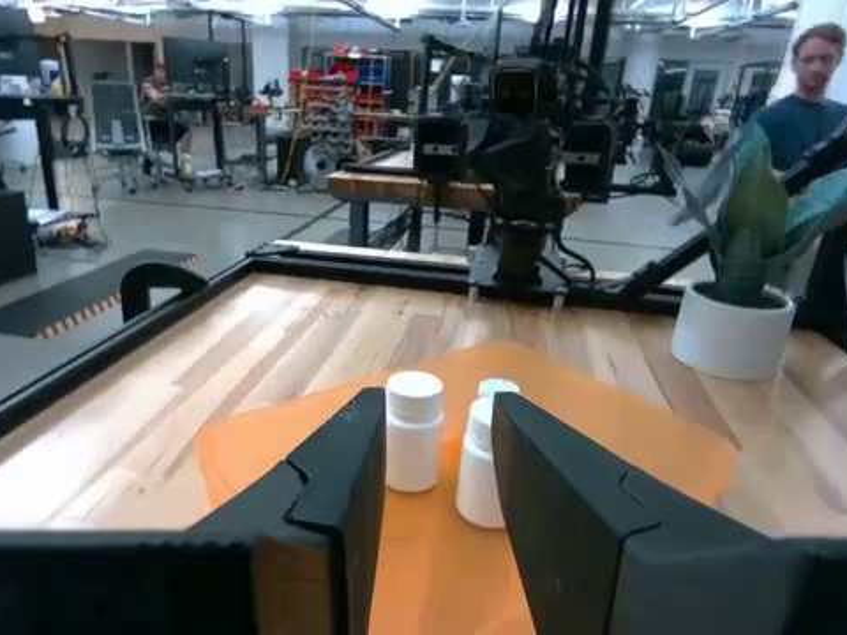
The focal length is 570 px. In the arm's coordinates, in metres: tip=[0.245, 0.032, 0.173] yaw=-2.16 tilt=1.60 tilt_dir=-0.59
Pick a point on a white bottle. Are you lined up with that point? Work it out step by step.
White bottle: at (415, 388)
Spot straight below the gripper: below the image
Offset right in the image ≈ 0.006 m
Offset up in the image ≈ 0.239 m
Image right, in the arm's axes = (cos(yaw), sin(yaw)) = (cos(-2.16), sin(-2.16)) = (-0.556, -0.831)
Image up, in the arm's axes = (-sin(yaw), cos(yaw)) = (0.831, -0.556)
Move = offset right × image right + offset up × image up = 0.006 × (-0.556, -0.831) + 0.239 × (0.831, -0.556) = (0.195, -0.138) m
New position = tip + move = (0.245, 0.032) + (0.195, -0.138) = (0.440, -0.106) m
Length of the move = √(0.195² + (-0.138)²) = 0.239 m
Lined up (within 0.02 m)? 0.239 ≥ 0.02, so no
